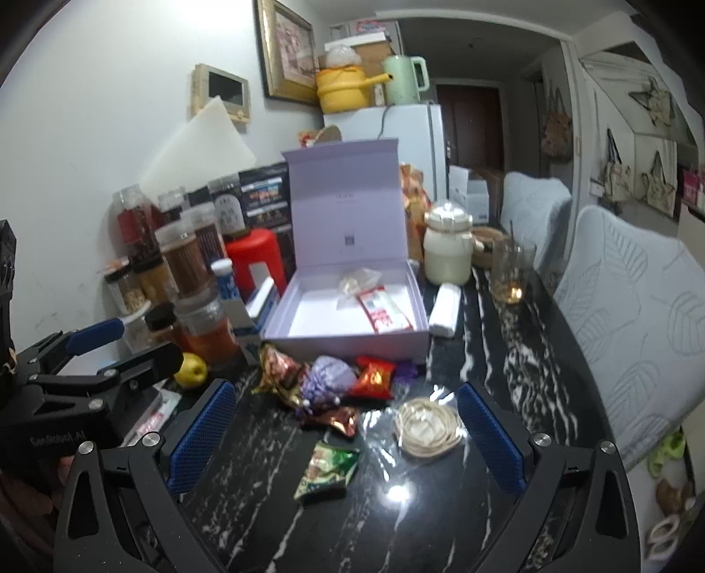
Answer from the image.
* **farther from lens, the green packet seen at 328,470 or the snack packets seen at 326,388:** The snack packets
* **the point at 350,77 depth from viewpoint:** 83.8cm
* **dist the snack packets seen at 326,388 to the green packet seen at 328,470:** 9.7cm
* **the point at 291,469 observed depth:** 24.5cm
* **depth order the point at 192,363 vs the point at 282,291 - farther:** The point at 282,291
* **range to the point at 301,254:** 53.2cm
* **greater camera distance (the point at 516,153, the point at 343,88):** The point at 516,153
